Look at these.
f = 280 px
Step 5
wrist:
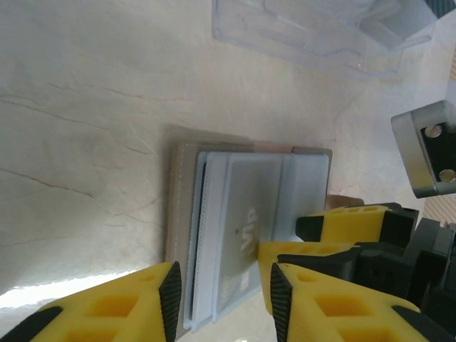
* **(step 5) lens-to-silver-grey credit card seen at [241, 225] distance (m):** 0.159
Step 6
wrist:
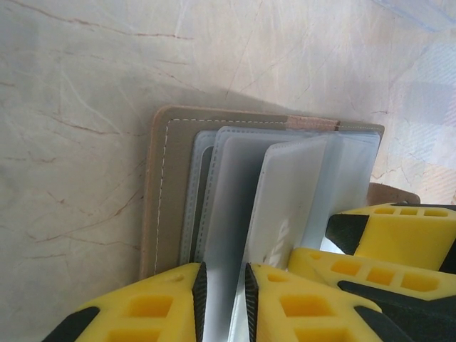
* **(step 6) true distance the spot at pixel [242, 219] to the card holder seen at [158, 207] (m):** 0.033
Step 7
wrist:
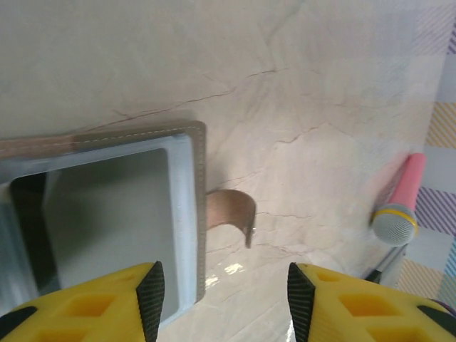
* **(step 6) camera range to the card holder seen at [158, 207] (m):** 0.081
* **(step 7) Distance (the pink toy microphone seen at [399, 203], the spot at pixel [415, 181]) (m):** 0.069
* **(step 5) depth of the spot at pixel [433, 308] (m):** 0.099
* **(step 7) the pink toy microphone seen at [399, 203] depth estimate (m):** 0.372
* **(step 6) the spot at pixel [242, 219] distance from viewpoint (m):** 0.101
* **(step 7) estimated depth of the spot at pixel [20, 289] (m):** 0.088
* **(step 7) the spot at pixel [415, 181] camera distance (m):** 0.411
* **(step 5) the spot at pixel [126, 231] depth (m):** 0.122
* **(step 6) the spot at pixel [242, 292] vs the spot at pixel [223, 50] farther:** spot at pixel [242, 292]
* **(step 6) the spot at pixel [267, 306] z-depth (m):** 0.064
